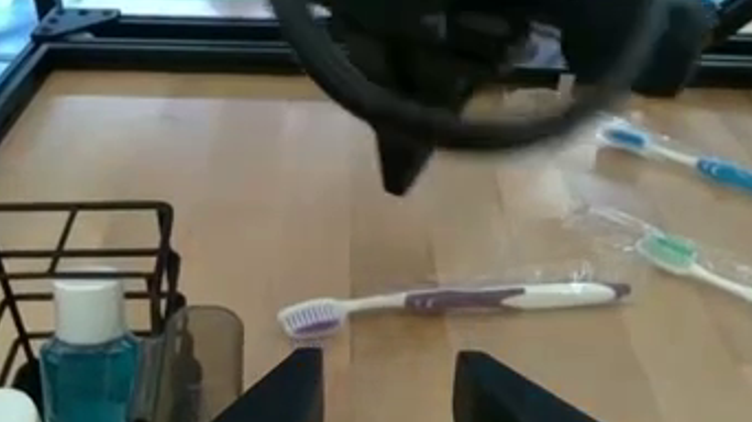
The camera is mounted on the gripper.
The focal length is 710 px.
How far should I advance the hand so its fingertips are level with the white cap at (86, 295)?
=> 0.12 metres
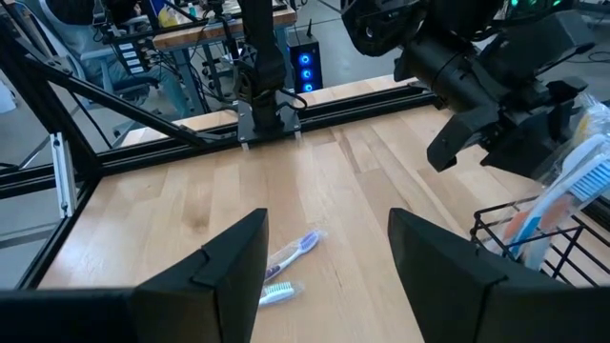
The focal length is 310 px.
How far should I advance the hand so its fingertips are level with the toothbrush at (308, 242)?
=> 0.24 metres
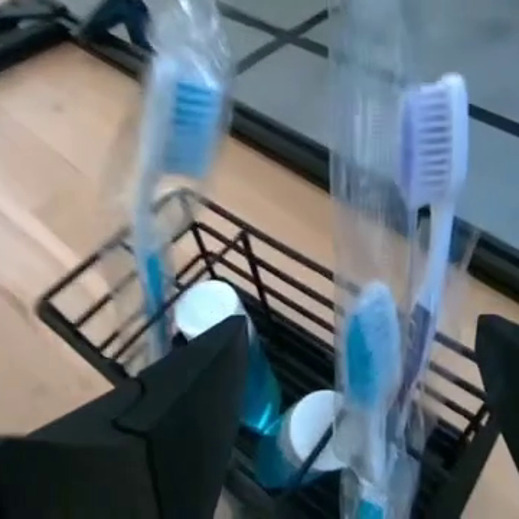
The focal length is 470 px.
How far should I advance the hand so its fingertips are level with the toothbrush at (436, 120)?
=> 0.02 metres
